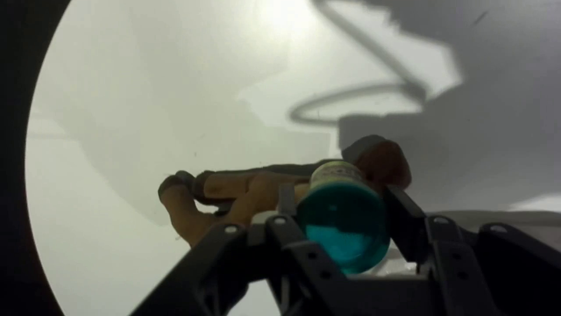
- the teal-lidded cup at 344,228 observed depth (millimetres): 163
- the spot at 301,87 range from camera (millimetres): 268
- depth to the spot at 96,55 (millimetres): 297
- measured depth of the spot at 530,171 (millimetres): 260
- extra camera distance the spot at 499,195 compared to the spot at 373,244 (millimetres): 111
